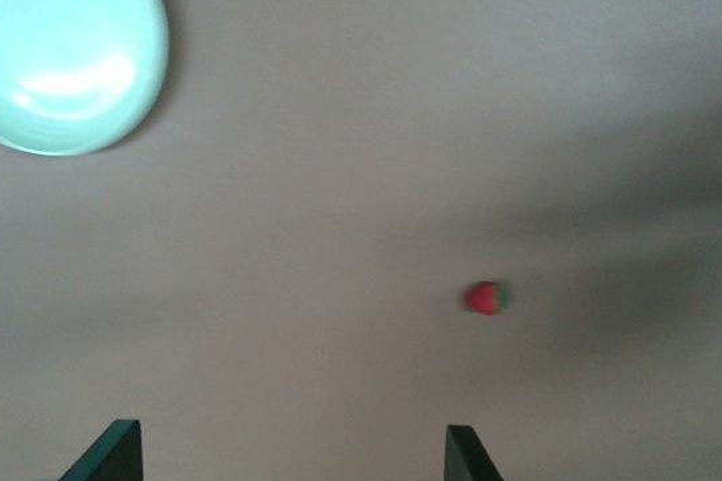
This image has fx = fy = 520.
Operator: I need the approach-axis distance from the fingertips to the plate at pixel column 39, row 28. (in centimeters) Digits only.
Robot: 28.9
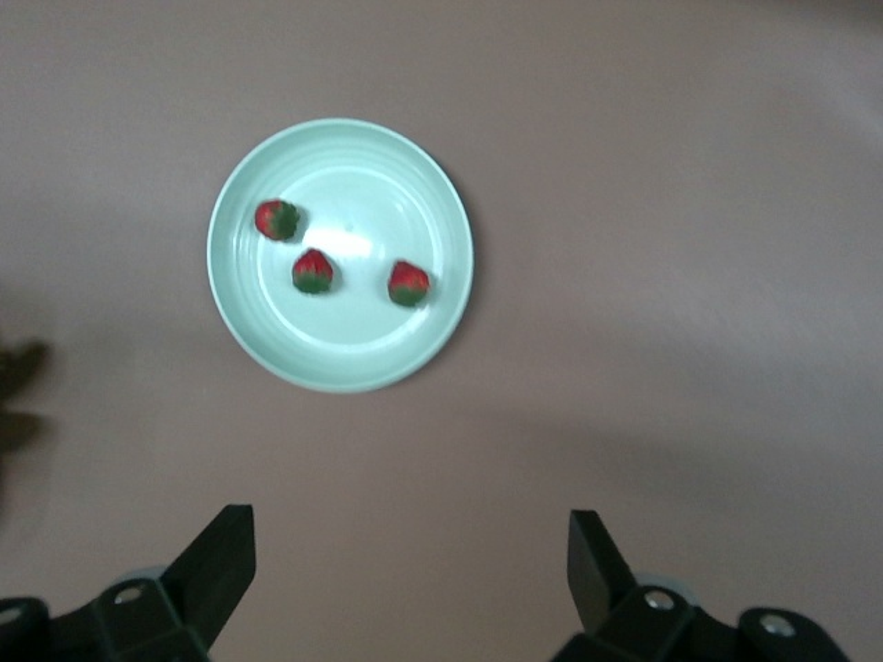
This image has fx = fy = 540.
Operator: I need the approach-axis distance from the fingertips to the plate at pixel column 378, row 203. (in centimeters) Digits only.
Robot: 25.7
